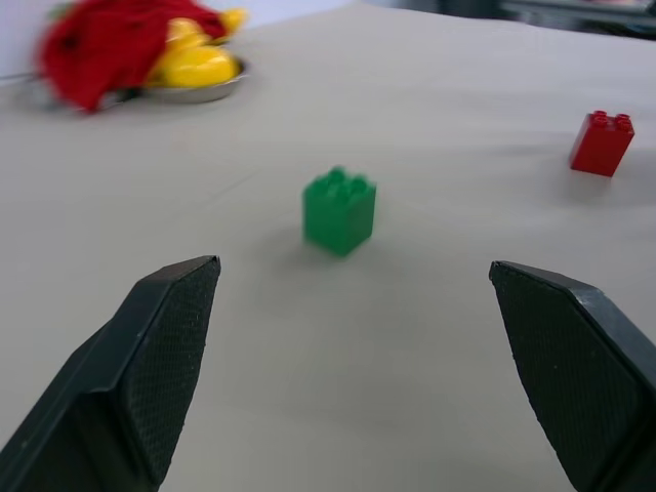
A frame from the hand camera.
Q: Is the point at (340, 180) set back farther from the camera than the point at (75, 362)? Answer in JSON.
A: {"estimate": true}
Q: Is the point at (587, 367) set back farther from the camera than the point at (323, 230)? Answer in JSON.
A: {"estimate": false}
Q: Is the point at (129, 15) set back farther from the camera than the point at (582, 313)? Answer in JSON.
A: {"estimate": true}
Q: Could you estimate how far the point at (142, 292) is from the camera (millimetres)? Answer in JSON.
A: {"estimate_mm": 71}
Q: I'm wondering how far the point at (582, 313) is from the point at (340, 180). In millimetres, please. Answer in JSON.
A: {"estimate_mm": 172}
